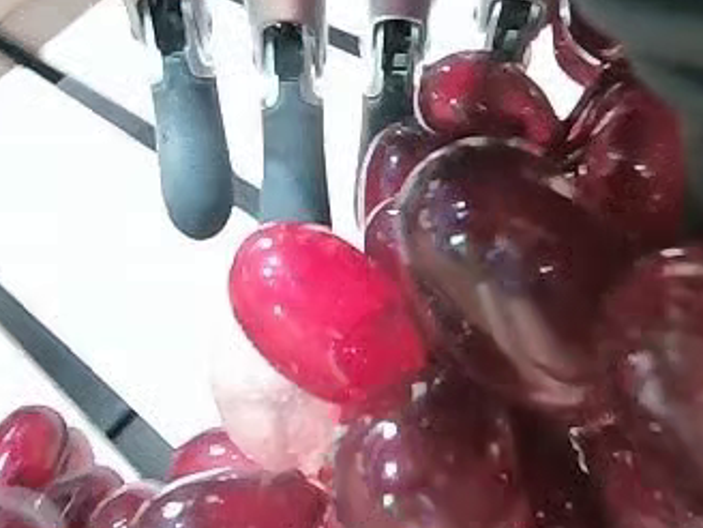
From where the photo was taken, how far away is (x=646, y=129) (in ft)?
0.315

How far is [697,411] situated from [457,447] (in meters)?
0.027

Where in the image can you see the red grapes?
[506, 374]

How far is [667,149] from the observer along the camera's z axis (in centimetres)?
9.3

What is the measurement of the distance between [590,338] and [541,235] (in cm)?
1.3

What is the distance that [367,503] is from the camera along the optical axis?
0.082 metres

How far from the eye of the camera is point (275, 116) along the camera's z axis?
145mm

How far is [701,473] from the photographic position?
0.234 ft

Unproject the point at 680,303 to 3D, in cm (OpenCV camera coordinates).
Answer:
(3.5, 0.4, 7.3)

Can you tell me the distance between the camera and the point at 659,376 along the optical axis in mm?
73

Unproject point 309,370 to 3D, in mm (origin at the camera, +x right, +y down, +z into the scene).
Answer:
(-6, 14, 90)

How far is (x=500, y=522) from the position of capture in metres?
0.084

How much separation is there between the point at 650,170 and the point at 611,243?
0.67 inches

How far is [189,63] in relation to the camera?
0.436 ft
